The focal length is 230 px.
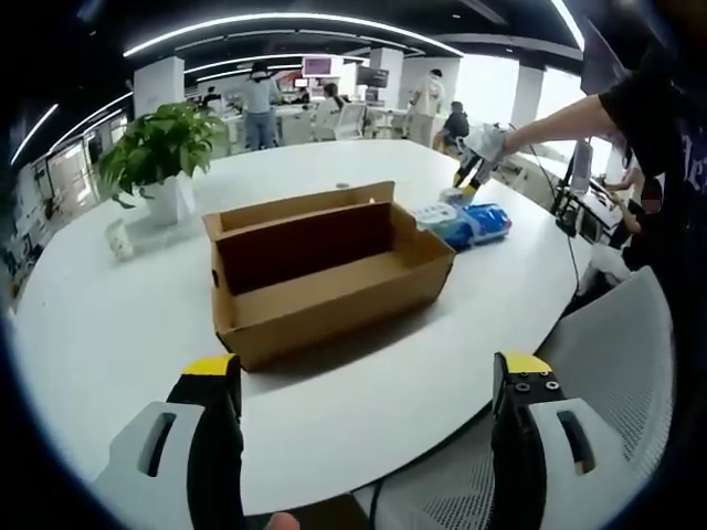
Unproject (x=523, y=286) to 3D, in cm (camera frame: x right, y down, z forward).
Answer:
(30.9, 5.9, 37.6)

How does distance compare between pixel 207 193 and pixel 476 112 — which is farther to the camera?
pixel 476 112

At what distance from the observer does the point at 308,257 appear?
359mm

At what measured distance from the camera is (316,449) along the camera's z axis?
17.2 centimetres

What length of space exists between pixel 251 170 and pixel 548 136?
0.90 meters

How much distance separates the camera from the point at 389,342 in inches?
11.14

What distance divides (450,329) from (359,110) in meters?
3.01

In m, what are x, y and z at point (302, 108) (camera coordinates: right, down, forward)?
(-0.923, -2.204, 2.924)

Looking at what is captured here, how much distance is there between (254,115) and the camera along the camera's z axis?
211.8 centimetres

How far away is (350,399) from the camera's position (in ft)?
0.73

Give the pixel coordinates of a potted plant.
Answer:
[167,149]

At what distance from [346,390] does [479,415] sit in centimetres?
16.4

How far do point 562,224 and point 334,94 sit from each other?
2.86 metres

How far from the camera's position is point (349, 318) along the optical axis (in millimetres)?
254

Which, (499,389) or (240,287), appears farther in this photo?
(240,287)

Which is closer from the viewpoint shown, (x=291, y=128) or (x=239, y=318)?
(x=239, y=318)

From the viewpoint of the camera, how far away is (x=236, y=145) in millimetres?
2800

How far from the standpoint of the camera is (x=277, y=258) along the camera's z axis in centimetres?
33.3
